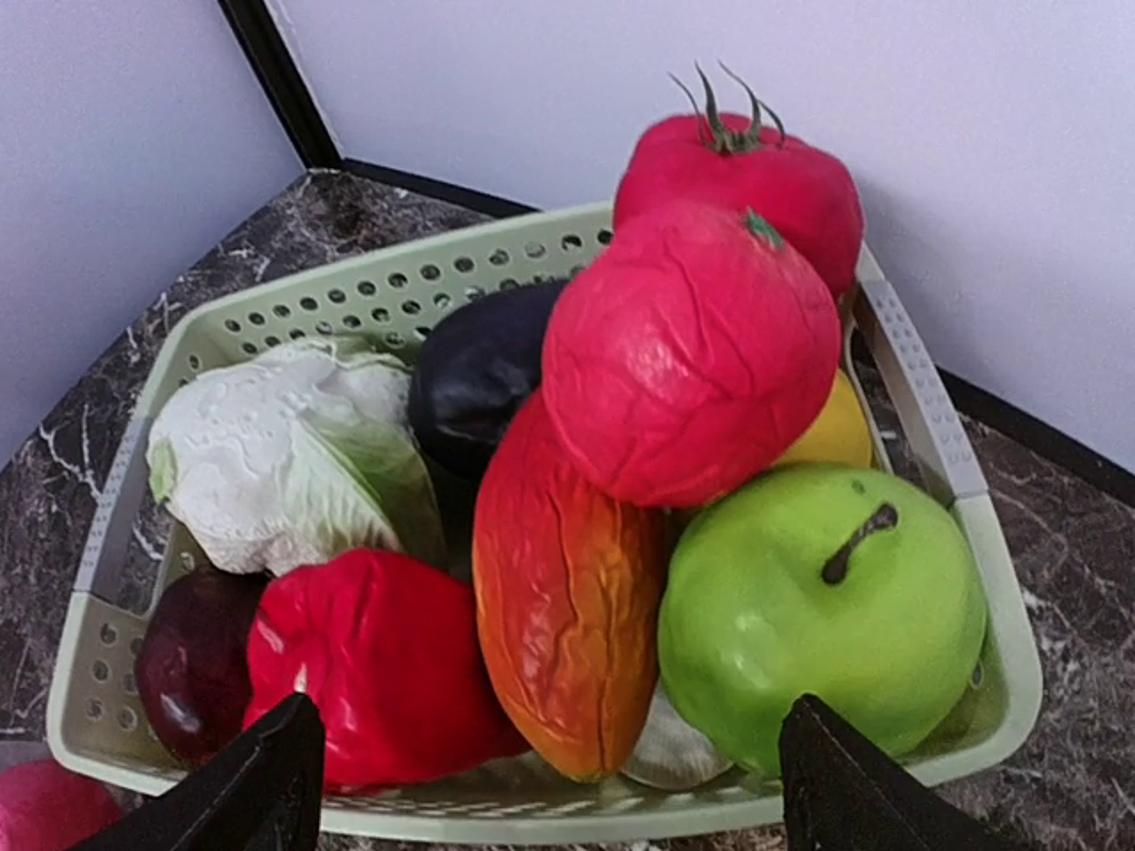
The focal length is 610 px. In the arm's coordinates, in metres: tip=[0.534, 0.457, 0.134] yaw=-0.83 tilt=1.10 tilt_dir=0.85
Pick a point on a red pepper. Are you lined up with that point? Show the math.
Red pepper: at (367, 630)
Going straight down, the gripper lands at: (590, 757)
Offset right in the image ~ -0.052 m
Offset up in the image ~ 0.028 m
Image right, in the arm's axes = (cos(yaw), sin(yaw)) = (cos(-0.83), sin(-0.83)) = (0.675, -0.738)
Image up, in the arm's axes = (-sin(yaw), cos(yaw)) = (0.738, 0.675)
Move = offset right * image right + offset up * image up = -0.052 * (0.675, -0.738) + 0.028 * (0.738, 0.675) = (-0.014, 0.057) m
Goal = tip + move = (0.534, 0.457) + (-0.014, 0.057) = (0.520, 0.514) m
Distance to move = sqrt((-0.014)**2 + 0.057**2) = 0.059 m
Lined up (within 0.02 m)? 0.059 >= 0.02, so no
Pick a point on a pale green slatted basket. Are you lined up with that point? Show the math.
Pale green slatted basket: at (387, 293)
Going straight down, the gripper lands at: (590, 757)
Offset right in the image ~ -0.082 m
Offset up in the image ~ 0.182 m
Image right, in the arm's axes = (cos(yaw), sin(yaw)) = (cos(-0.83), sin(-0.83)) = (0.675, -0.738)
Image up, in the arm's axes = (-sin(yaw), cos(yaw)) = (0.738, 0.675)
Move = offset right * image right + offset up * image up = -0.082 * (0.675, -0.738) + 0.182 * (0.738, 0.675) = (0.079, 0.183) m
Goal = tip + move = (0.534, 0.457) + (0.079, 0.183) = (0.613, 0.640) m
Distance to move = sqrt(0.079**2 + 0.183**2) = 0.199 m
Lined up (within 0.02 m)? 0.199 >= 0.02, so no
